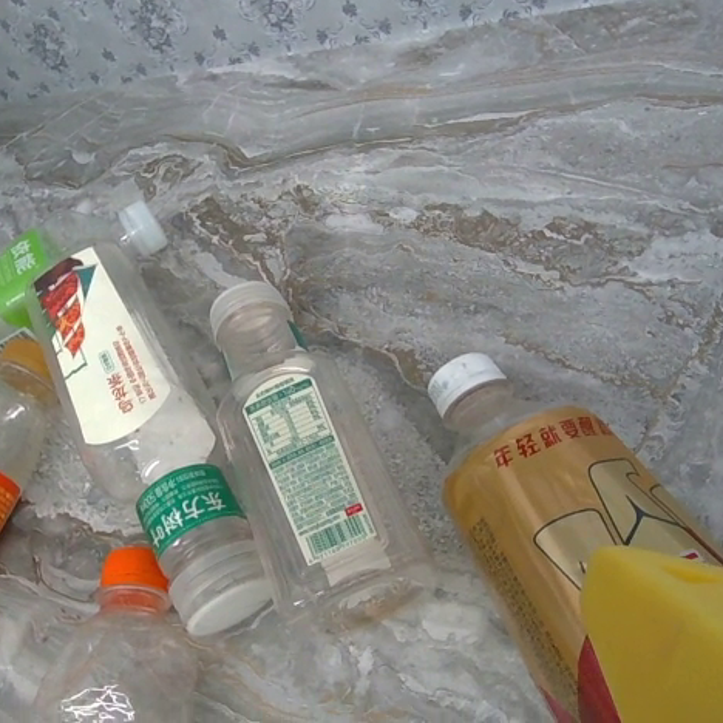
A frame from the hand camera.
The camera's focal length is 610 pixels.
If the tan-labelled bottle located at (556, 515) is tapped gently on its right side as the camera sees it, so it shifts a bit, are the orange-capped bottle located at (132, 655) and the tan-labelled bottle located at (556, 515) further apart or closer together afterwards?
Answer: closer together
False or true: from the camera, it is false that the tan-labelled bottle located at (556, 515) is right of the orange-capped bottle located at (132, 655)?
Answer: false
